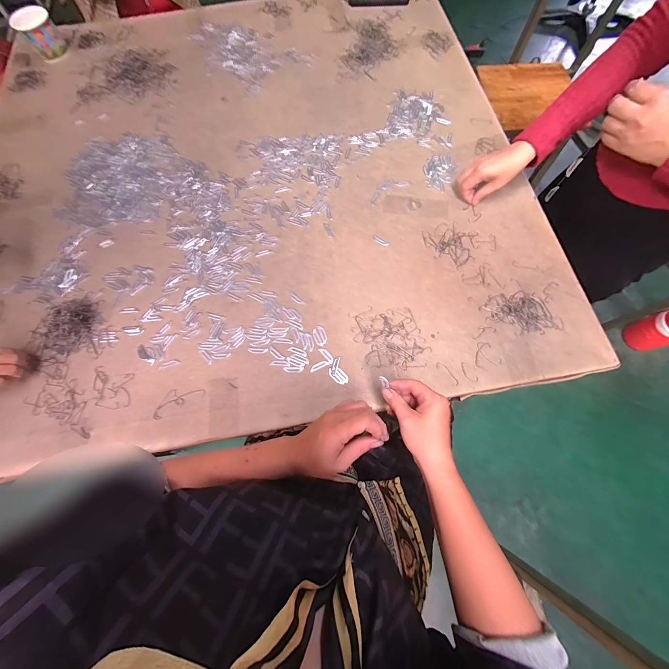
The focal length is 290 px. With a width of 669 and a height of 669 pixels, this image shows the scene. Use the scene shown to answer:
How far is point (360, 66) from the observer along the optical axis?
0.76m

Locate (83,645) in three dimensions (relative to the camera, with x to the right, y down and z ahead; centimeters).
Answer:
(-13.6, 16.8, 15.6)

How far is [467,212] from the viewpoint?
1.947ft

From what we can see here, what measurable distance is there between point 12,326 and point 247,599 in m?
0.66

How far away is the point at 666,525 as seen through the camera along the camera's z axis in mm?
1144

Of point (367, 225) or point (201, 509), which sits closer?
point (201, 509)

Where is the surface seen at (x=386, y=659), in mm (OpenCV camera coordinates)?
(42, 261, 231)

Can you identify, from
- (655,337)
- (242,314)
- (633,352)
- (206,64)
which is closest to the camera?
(242,314)

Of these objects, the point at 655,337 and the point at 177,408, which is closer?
the point at 177,408

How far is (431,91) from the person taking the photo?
71.9 cm

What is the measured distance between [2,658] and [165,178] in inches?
29.31

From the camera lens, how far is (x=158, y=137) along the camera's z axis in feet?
2.31

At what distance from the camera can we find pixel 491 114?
0.66m

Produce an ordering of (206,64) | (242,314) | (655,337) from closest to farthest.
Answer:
(242,314) → (206,64) → (655,337)

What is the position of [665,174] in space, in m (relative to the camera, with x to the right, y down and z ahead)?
(0.471, -0.228, 0.411)

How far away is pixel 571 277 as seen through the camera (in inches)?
20.99

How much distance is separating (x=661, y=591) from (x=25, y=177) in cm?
242.1

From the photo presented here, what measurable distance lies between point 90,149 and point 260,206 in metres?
0.46

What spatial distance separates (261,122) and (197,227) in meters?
0.34

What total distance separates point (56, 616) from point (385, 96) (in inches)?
38.26

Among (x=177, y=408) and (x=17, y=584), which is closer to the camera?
(x=17, y=584)

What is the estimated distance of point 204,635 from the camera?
190mm

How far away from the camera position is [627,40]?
0.45 meters
